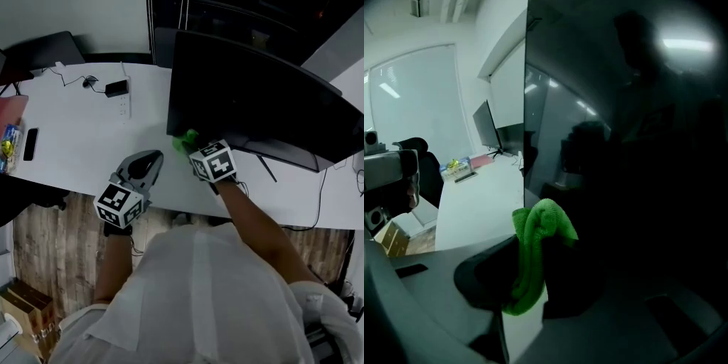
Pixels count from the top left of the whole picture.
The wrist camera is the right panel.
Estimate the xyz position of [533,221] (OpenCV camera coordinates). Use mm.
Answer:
(-10, 35, 96)

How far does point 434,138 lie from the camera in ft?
2.995

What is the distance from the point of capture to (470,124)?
115.4 centimetres

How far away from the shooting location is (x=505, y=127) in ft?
2.770

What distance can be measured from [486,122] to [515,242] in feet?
3.114

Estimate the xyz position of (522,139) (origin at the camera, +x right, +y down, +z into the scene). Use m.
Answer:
(-0.164, -0.297, 0.734)

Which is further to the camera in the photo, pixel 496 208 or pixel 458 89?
pixel 458 89

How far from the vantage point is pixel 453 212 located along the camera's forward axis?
1.107 feet

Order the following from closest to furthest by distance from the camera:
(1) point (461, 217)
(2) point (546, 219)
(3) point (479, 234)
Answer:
1. (2) point (546, 219)
2. (3) point (479, 234)
3. (1) point (461, 217)

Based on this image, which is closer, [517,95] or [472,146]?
[517,95]

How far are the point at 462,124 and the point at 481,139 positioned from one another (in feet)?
1.401

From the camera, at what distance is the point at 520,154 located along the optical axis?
829mm

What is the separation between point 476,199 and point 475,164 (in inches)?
22.72

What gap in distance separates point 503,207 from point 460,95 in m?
1.585

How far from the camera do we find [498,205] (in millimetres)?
372

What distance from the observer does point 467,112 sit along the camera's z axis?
1.069 m

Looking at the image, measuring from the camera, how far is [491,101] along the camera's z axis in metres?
1.188
